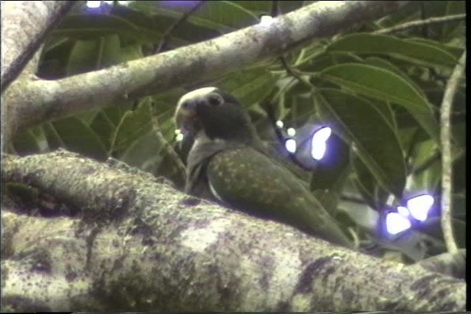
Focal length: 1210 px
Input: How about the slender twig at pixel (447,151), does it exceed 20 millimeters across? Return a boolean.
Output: False
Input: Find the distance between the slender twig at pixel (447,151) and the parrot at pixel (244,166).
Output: That's roughly 168 millimeters.
